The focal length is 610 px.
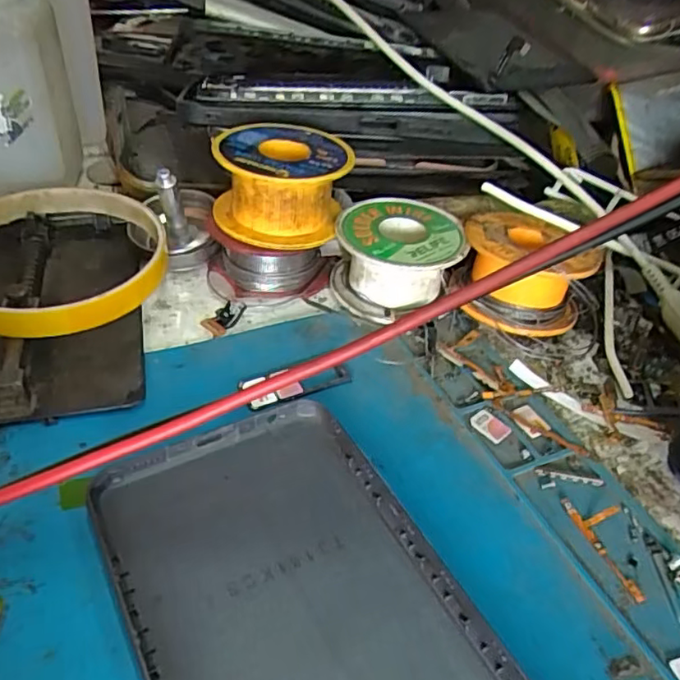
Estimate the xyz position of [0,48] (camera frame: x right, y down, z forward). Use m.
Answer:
(-0.134, -0.115, 0.241)

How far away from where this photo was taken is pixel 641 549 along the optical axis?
0.18 m

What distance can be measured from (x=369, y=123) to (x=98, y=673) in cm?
23.7

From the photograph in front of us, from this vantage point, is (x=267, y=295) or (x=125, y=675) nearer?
(x=125, y=675)

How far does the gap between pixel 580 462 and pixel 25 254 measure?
0.23m

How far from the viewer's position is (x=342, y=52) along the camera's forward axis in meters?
0.29

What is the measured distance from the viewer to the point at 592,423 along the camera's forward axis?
0.21 m

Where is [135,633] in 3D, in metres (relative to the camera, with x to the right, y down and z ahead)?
(-0.049, 0.070, 0.145)

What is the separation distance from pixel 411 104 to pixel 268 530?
0.662ft

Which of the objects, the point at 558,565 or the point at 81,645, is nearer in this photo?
the point at 81,645

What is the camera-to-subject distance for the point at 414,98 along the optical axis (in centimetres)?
27.9

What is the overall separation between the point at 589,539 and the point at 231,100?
22.5 centimetres

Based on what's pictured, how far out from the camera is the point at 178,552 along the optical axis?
0.16 m

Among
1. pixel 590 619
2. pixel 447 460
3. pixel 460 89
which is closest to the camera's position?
pixel 590 619

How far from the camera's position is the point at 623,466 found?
0.20m

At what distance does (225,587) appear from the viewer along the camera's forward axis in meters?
0.15

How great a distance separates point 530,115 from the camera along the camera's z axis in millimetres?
286

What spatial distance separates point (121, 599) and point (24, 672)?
0.079 feet

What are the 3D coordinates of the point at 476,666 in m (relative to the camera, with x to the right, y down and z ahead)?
(0.033, 0.078, 0.146)

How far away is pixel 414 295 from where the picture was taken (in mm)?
245

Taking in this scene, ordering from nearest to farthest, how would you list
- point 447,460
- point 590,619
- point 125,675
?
point 125,675 < point 590,619 < point 447,460

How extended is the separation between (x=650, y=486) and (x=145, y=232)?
8.49 inches
